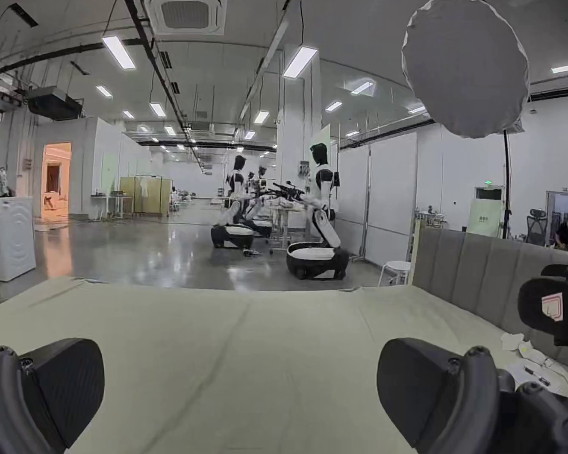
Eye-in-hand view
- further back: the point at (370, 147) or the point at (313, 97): point at (313, 97)
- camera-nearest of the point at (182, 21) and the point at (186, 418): point at (186, 418)
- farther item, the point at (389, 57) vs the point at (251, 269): point at (389, 57)
